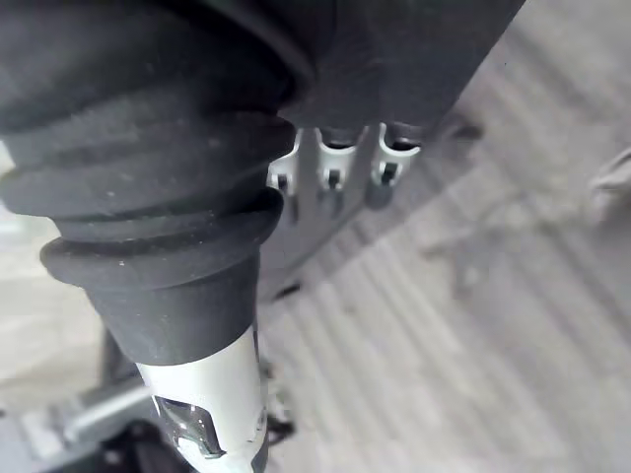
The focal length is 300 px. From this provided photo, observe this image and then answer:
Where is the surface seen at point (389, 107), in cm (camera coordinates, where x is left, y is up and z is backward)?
(-2.5, 4.3, -9.1)

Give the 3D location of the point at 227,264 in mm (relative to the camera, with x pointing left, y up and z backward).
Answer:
(17, -3, -62)

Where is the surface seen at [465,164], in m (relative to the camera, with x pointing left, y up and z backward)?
(-0.349, 0.187, -0.658)

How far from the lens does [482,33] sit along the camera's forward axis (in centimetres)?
7.1

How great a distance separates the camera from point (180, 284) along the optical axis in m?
0.062

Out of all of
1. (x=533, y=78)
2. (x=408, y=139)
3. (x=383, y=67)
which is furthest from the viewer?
(x=533, y=78)

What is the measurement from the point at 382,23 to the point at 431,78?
0.026m

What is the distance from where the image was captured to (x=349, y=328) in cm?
91.8

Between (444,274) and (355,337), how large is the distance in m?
0.335

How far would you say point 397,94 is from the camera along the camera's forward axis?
8.5cm

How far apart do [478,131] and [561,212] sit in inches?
8.88

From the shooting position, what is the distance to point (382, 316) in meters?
0.845

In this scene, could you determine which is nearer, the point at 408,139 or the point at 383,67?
the point at 383,67

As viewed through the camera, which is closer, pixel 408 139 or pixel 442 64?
pixel 442 64

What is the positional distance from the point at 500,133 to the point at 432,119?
646 millimetres

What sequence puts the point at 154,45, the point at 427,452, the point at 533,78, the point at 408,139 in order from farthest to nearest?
the point at 427,452
the point at 533,78
the point at 408,139
the point at 154,45

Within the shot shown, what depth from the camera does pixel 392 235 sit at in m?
0.797

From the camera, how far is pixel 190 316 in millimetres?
68

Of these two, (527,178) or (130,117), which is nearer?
(130,117)

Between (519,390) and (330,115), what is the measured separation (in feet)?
2.627

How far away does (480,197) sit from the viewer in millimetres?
648

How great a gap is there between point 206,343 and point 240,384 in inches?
0.86

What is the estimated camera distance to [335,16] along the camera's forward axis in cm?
5.8
